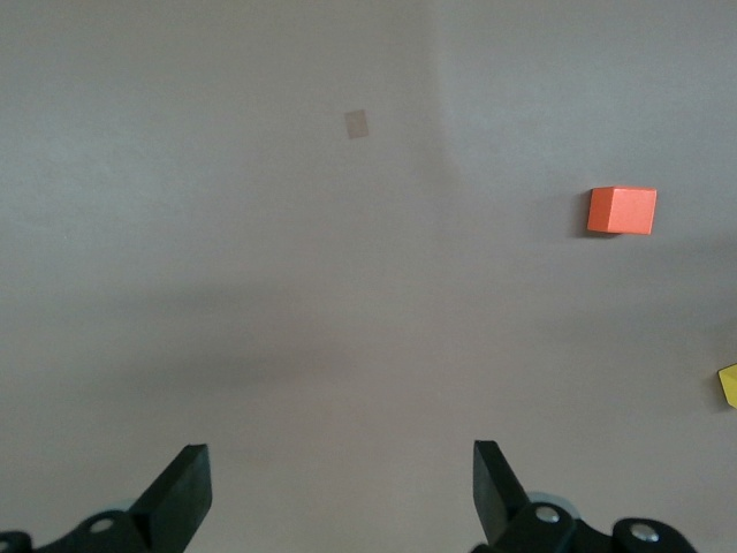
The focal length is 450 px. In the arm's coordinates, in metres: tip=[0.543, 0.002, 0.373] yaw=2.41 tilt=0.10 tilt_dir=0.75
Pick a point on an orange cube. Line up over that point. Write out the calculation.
Orange cube: pixel (623, 210)
Spot straight below the gripper: (366, 275)
Error right in the picture ≈ 0.279 m
Error up in the picture ≈ 0.074 m
Picture right, in the arm's axes = (cos(yaw), sin(yaw)) = (cos(2.41), sin(2.41)) = (-0.744, 0.668)
Picture up, in the arm's axes = (-sin(yaw), cos(yaw)) = (-0.668, -0.744)
Move = error right × picture right + error up × picture up = 0.279 × (-0.744, 0.668) + 0.074 × (-0.668, -0.744) = (-0.257, 0.131) m
Goal = tip + move = (0.543, 0.002) + (-0.257, 0.131) = (0.286, 0.133) m
Length of the move = √((-0.257)² + 0.131²) = 0.288 m
Lined up before moving (within 0.02 m)? 0.288 ≥ 0.02, so no
